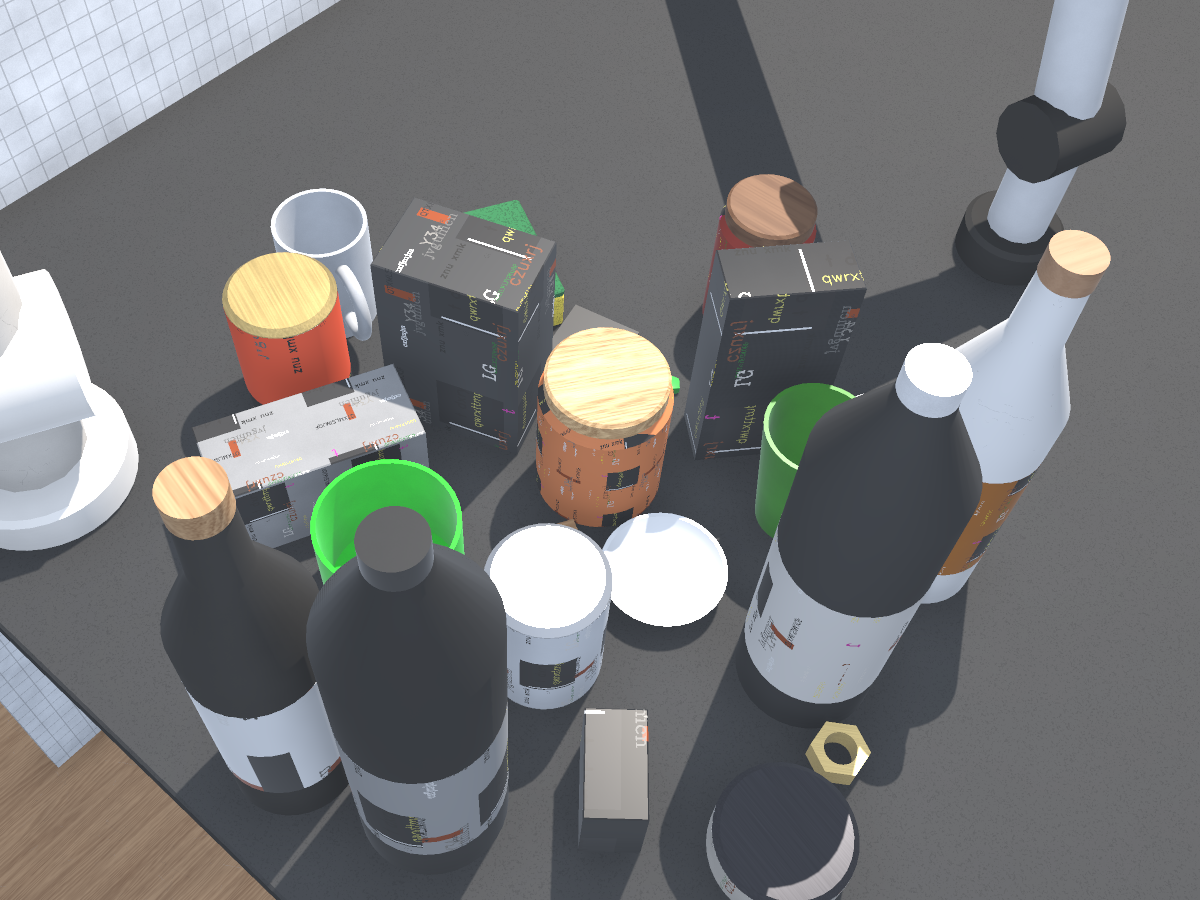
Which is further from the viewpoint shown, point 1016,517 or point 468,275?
point 1016,517

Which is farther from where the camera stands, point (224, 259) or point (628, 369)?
point (224, 259)

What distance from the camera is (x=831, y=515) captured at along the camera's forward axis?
1.962 feet

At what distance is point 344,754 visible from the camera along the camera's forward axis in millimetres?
599

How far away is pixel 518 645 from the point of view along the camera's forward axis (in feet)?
2.32

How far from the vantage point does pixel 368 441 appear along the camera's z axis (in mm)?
795

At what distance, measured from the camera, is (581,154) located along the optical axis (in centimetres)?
106.0

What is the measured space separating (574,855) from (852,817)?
6.41 inches

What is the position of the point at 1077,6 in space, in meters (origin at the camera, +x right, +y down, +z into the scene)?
(0.318, -0.295, 0.829)

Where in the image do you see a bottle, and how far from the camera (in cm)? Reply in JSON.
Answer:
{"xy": [245, 645], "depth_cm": 56.7}

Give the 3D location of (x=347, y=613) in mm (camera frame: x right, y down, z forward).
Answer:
(-104, 67, 512)

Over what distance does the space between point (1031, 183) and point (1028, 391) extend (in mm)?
334

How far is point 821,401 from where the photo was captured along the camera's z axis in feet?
2.67

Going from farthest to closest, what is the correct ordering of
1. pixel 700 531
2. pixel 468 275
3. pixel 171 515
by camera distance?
pixel 700 531 > pixel 468 275 > pixel 171 515

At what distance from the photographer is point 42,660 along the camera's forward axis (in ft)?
2.55

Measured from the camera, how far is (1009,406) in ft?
2.20

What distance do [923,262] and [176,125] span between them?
2.078ft

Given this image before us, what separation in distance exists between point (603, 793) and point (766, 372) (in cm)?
29.1
